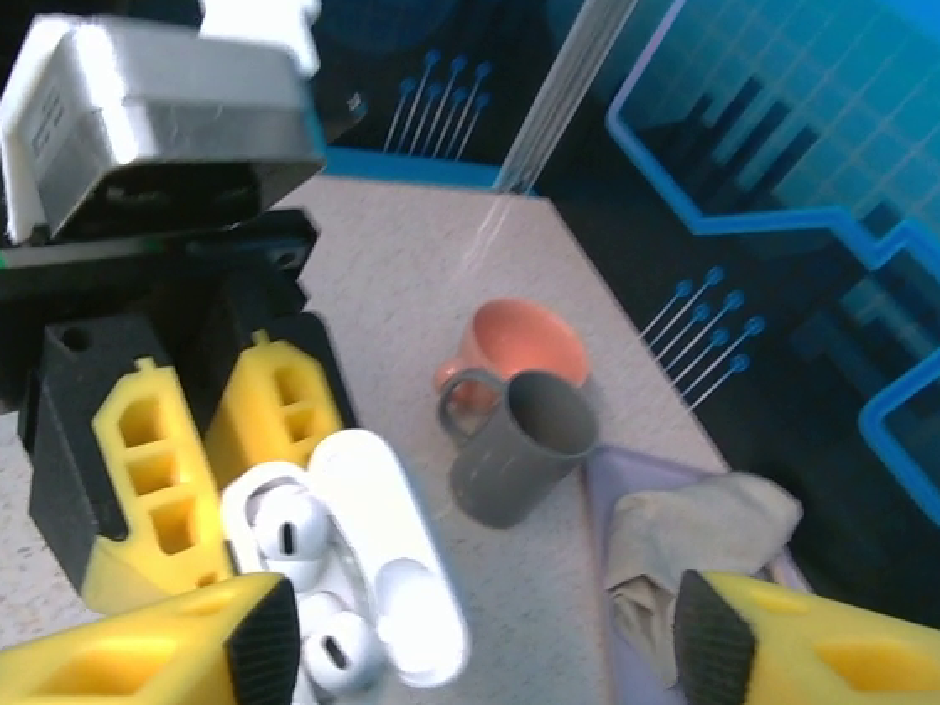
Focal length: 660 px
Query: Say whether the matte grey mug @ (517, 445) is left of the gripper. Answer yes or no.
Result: No.
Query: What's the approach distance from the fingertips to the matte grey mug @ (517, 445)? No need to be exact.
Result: ~324 mm.
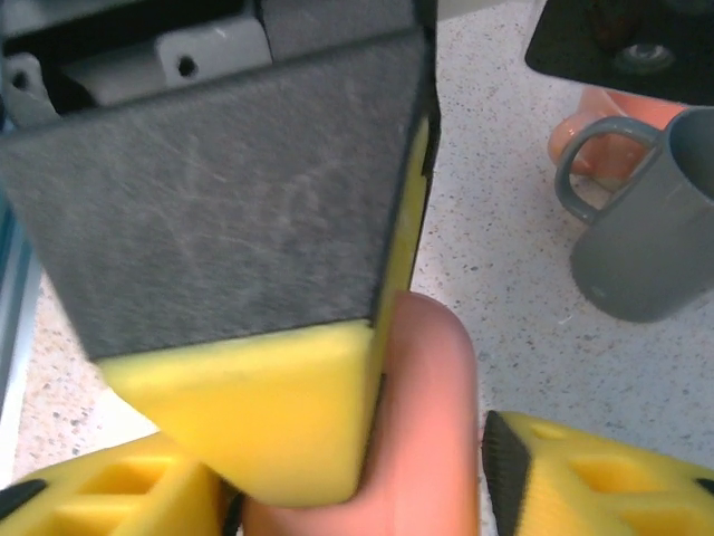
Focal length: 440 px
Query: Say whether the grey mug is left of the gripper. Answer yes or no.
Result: No.
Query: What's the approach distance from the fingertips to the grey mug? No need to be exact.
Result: ~146 mm.
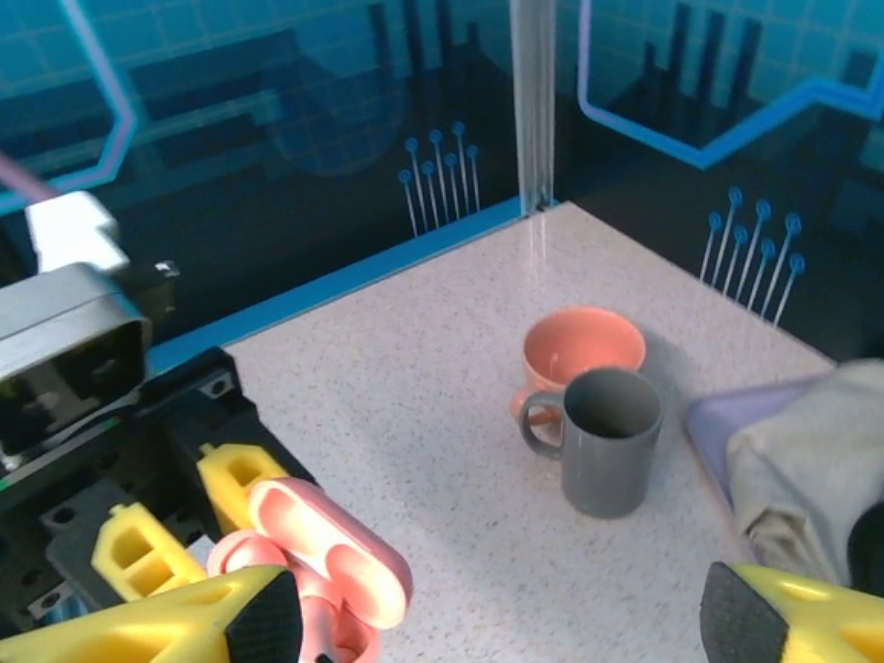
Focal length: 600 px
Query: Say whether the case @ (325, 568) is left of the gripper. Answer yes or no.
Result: Yes.
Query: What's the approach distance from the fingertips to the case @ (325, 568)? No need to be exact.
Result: ~65 mm.
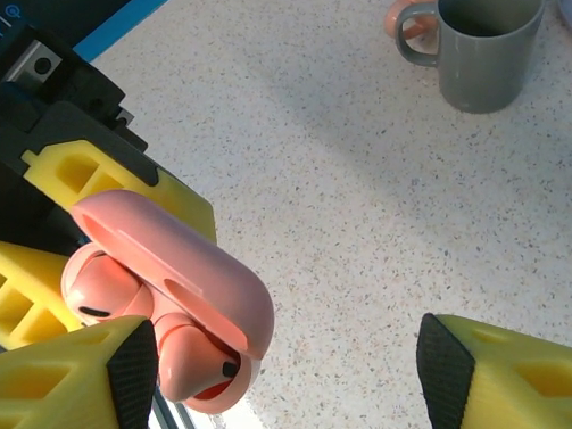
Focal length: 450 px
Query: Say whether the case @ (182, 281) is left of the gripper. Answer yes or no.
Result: Yes.
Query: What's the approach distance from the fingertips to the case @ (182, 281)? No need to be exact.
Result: ~9 mm.
